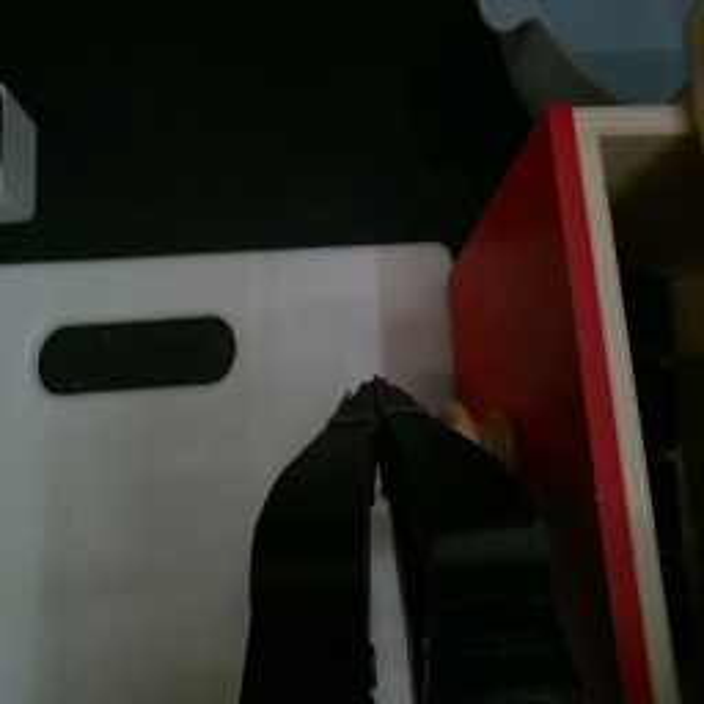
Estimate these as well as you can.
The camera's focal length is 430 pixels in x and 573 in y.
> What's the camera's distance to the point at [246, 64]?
22cm
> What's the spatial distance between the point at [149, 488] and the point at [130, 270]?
7cm
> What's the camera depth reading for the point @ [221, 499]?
18cm
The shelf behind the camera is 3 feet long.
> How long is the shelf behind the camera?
The shelf is 3 feet long.
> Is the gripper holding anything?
No, its jaws are closed and it doesn't appear to be holding anything.
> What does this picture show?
A black gripper is above a white board with an oval handle slot, beside an open wooden box with a red side, on a dark surface.
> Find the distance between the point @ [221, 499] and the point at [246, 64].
16cm
